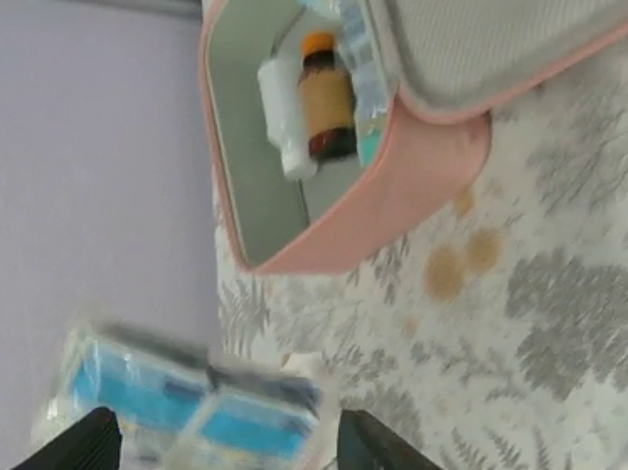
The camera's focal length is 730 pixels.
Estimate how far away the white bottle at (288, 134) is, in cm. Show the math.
Real size ≈ 10.7 cm
Opposite edges: (275, 58), (296, 179)
Apparent size = √((296 − 275)² + (179 − 58)²) = 123 px
Depth = focal length × real size ÷ apparent size = 730 × 10.7 ÷ 123 = 63.5 cm
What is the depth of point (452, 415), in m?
0.519
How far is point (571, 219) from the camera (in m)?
0.423
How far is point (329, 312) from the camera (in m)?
0.654
